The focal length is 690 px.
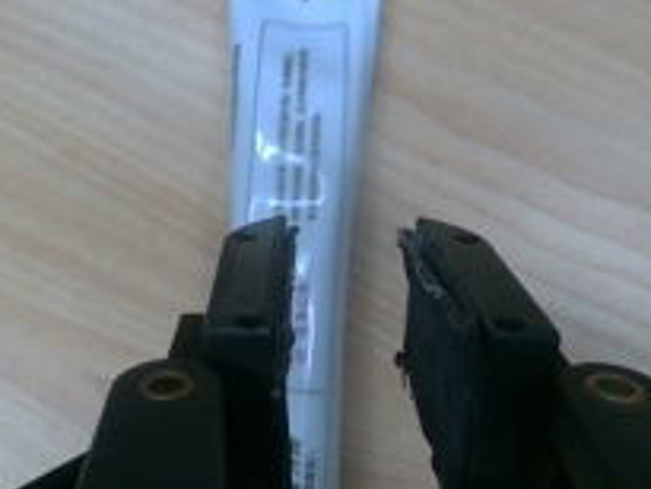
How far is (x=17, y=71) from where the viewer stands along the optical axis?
0.668 ft

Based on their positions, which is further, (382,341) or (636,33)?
(636,33)

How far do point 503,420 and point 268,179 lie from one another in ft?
0.374

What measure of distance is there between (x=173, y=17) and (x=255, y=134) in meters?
0.057

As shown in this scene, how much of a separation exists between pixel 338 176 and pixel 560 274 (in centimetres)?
7.0

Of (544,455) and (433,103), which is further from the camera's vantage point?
(433,103)

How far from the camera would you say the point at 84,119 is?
0.201 meters

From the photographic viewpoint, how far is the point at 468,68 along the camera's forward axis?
211 mm

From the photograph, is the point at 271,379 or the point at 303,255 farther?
the point at 303,255

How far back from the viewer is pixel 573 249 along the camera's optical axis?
0.201 meters

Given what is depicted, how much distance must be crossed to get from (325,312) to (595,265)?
0.265ft

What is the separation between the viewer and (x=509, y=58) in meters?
0.212

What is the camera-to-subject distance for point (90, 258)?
0.632ft

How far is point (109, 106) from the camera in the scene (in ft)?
0.665

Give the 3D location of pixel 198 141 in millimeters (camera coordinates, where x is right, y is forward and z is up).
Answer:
(-38, 202, 30)

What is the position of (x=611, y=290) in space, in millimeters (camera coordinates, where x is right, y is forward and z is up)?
(80, 199, -13)

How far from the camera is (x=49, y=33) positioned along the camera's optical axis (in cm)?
20.7

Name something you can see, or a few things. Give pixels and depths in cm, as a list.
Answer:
- tube (300, 185): 17.9 cm
